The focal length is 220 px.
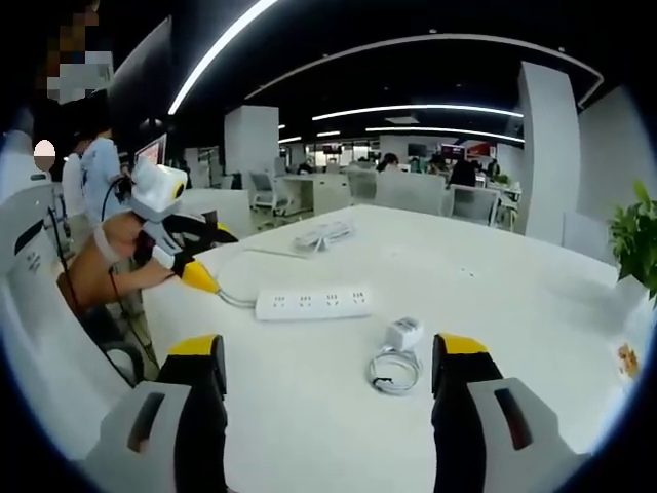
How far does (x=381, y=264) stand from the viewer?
52.5 centimetres

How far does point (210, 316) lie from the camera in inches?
13.47

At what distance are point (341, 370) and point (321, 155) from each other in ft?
17.78

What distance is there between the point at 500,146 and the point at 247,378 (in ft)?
19.41

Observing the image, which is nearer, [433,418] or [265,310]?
[433,418]

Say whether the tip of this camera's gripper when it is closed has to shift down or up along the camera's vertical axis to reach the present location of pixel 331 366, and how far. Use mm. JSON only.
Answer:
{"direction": "down", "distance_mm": 102}

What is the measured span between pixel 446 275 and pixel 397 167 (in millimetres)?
2074

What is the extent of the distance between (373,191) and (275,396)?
77.41 inches

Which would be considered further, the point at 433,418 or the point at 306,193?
the point at 306,193

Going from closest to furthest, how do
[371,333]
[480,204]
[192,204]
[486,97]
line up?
1. [371,333]
2. [480,204]
3. [192,204]
4. [486,97]

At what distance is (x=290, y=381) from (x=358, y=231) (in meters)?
0.60

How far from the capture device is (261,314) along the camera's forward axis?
33.5 cm

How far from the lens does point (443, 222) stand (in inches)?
34.49

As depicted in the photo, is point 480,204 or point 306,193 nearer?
point 480,204

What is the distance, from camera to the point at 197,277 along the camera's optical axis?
0.716 feet

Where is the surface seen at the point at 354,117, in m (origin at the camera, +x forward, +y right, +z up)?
(4.711, 0.643, 3.201)

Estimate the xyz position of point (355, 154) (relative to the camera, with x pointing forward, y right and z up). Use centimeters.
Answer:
(491.0, 65.0, 221.6)

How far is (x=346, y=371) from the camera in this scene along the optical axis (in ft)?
0.80

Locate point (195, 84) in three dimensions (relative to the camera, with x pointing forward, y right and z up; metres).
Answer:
(2.544, -2.422, 2.933)

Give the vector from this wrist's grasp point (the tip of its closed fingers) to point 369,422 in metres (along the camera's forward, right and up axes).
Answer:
(0.045, 0.032, -0.134)

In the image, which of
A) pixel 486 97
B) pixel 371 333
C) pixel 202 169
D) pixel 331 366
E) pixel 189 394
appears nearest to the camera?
pixel 189 394

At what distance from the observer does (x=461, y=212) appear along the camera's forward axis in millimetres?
1485

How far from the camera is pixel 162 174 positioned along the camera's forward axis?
20.7 cm

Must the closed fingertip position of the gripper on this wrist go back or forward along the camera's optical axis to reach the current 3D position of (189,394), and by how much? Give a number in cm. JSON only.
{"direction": "back", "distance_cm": 7.4}

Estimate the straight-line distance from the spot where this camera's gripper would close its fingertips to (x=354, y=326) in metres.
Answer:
0.21

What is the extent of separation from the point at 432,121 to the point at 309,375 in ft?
18.41

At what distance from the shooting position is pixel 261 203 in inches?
125.88
